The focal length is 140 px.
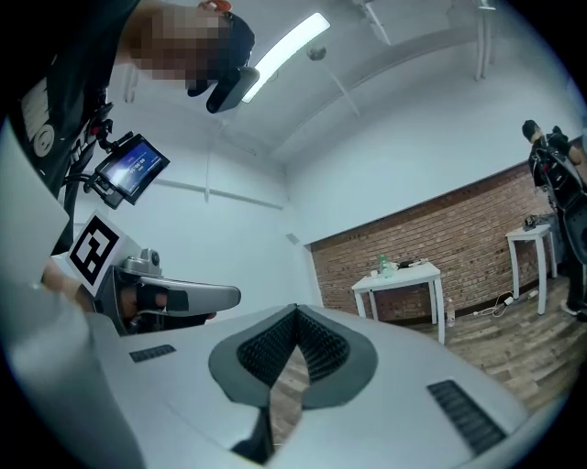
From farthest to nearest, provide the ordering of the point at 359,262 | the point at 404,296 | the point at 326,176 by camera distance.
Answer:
the point at 326,176 → the point at 359,262 → the point at 404,296

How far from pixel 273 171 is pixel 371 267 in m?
2.413

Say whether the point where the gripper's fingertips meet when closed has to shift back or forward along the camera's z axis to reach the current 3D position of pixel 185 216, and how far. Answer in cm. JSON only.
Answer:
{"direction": "forward", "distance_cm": 115.8}

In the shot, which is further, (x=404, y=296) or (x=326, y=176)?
(x=326, y=176)

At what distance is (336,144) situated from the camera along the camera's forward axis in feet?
6.593

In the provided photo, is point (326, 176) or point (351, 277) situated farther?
point (326, 176)

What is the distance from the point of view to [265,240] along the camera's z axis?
1993 millimetres

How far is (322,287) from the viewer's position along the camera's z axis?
221.7 centimetres

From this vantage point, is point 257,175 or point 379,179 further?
point 257,175

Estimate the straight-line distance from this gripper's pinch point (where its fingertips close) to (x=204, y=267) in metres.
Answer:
1.546

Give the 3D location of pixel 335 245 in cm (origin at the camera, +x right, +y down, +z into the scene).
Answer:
(59.6, 14.5, 212.3)

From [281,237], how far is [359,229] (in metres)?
1.208

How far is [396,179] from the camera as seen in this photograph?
56.37 inches

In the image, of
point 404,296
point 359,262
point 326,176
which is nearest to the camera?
point 404,296

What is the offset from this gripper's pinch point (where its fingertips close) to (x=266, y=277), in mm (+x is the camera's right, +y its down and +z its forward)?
(-411, 507, 1700)

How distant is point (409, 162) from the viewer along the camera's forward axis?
1.313 metres

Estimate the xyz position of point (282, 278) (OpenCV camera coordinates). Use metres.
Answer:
(-0.214, 0.630, 2.002)

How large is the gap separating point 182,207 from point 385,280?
7.402 ft

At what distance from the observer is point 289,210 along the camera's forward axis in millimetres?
2554

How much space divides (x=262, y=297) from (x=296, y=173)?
2.239m

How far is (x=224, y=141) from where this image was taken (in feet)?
6.147

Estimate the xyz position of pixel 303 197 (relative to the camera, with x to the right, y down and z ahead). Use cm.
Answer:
(10.4, -68.7, 240.8)

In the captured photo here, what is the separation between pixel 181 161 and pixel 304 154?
2.069 m

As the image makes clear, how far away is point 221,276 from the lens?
1.380 metres

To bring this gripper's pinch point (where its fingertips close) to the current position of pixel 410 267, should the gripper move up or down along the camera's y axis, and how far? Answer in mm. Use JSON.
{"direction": "down", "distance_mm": 302}

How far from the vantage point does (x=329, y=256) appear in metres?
2.170

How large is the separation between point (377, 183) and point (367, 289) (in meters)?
1.314
